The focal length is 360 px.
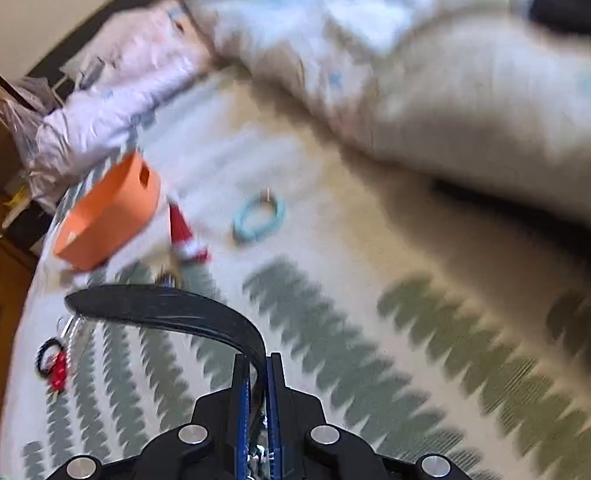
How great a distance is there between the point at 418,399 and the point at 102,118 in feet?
3.107

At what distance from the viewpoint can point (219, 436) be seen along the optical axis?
0.240 feet

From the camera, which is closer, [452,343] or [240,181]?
[452,343]

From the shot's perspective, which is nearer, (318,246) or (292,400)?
(292,400)

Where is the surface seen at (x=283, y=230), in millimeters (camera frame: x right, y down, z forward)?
(-12, -10, 346)

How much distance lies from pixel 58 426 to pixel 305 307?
0.336 metres

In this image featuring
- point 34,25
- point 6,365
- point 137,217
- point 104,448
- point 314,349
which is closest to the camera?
point 314,349

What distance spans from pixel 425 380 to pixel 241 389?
14.5cm

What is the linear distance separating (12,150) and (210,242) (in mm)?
1737

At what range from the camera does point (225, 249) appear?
37.4 centimetres

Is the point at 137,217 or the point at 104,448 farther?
the point at 137,217

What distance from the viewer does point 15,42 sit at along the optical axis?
3.705 ft

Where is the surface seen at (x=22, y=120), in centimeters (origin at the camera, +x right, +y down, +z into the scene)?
(-105.7, -51.5, 107.5)

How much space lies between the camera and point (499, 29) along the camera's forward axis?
8.43 inches

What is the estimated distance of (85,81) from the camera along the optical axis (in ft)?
3.272

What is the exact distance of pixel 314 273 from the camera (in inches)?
11.23

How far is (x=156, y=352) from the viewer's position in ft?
1.008

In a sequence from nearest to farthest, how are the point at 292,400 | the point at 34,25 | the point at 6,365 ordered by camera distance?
the point at 292,400 < the point at 6,365 < the point at 34,25

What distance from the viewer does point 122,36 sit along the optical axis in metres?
1.053

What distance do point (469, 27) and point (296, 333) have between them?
0.935ft

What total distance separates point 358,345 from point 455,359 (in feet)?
0.214

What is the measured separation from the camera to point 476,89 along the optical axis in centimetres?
20.4

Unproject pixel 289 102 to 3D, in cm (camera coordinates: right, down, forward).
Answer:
(-0.6, -20.2, 50.3)
